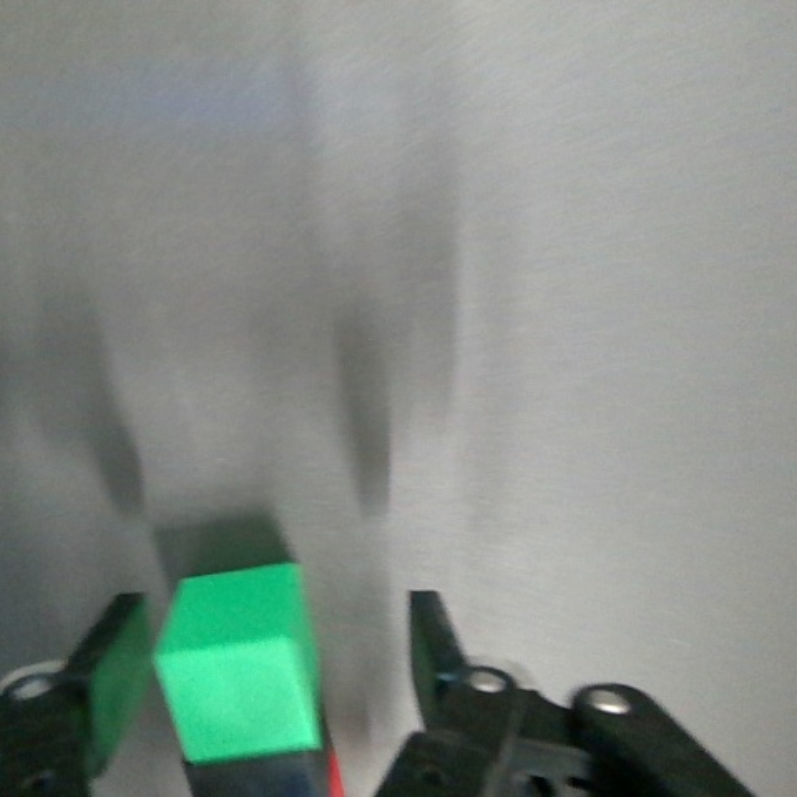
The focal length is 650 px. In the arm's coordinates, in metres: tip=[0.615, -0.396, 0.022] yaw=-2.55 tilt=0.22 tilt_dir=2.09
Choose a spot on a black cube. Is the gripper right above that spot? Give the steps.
Black cube: at (263, 774)
Where the gripper would land: (278, 648)
Gap right in the image ≈ -0.003 m
Gap up in the image ≈ -0.019 m
Image right, in the arm's axes = (cos(yaw), sin(yaw)) = (cos(-2.55), sin(-2.55)) = (-0.830, -0.558)
Image up, in the arm's axes = (-sin(yaw), cos(yaw)) = (0.558, -0.830)
Move = gap right × image right + gap up × image up = -0.003 × (-0.830, -0.558) + (-0.019) × (0.558, -0.830) = (-0.008, 0.017) m
Goal = tip + move = (0.615, -0.396) + (-0.008, 0.017) = (0.607, -0.379) m
Length of the move = √((-0.008)² + 0.017²) = 0.019 m
Lined up (within 0.02 m)? 0.019 < 0.02, so yes
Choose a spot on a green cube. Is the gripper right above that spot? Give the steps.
Green cube: at (233, 664)
Where the gripper would land: (278, 648)
Gap right in the image ≈ -0.009 m
Gap up in the image ≈ 0.011 m, after correcting for the viewing angle (in raw pixels, the point is below the landing spot)
Image right, in the arm's axes = (cos(yaw), sin(yaw)) = (cos(-2.55), sin(-2.55)) = (-0.830, -0.558)
Image up, in the arm's axes = (-sin(yaw), cos(yaw)) = (0.558, -0.830)
Move = gap right × image right + gap up × image up = -0.009 × (-0.830, -0.558) + 0.011 × (0.558, -0.830) = (0.014, -0.004) m
Goal = tip + move = (0.615, -0.396) + (0.014, -0.004) = (0.629, -0.400) m
Length of the move = √(0.014² + (-0.004)²) = 0.015 m
Lined up (within 0.02 m)? 0.015 < 0.02, so yes
